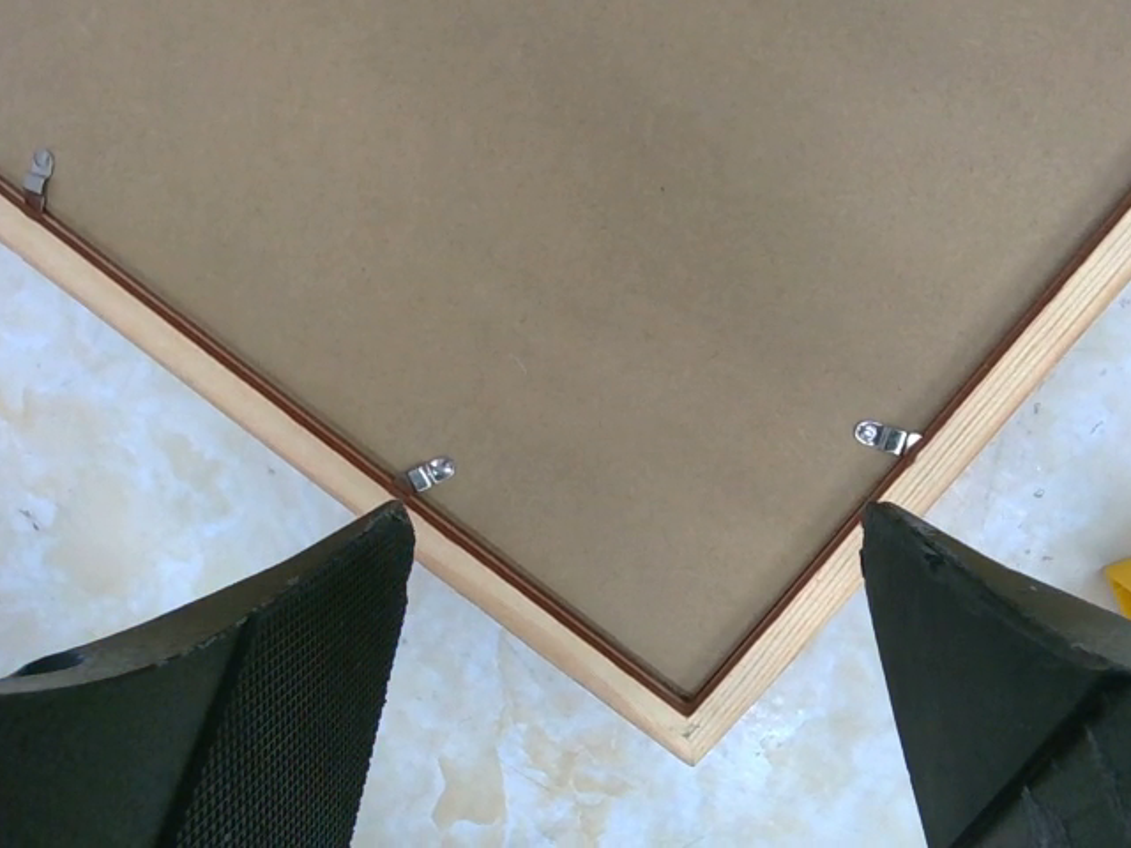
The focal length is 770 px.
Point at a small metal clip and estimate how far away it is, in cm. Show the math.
Location: (882, 437)
Opposite edges: (854, 429), (913, 446)
Size in the image = √((913 - 854)² + (446 - 429)²) = 61 px
Real size ≈ 1.9 cm
Depth = focal length × real size / size in the image = 770 × 1.9 / 61 = 24.0 cm
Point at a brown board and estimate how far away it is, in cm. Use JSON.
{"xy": [601, 242], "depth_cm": 25.2}
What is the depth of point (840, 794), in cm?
27.8
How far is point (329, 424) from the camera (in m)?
0.271
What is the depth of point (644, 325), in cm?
25.6
